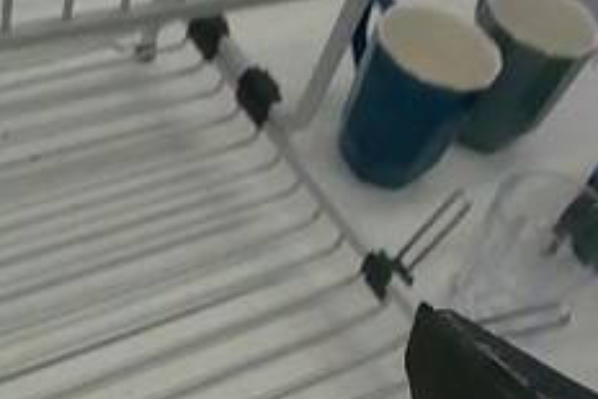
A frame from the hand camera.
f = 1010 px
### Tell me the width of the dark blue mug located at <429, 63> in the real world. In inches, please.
3.0

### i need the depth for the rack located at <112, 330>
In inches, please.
23.4

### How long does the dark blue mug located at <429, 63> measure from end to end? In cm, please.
12.5

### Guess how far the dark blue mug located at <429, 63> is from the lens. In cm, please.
64.6

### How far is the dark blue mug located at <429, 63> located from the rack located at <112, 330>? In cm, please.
26.6

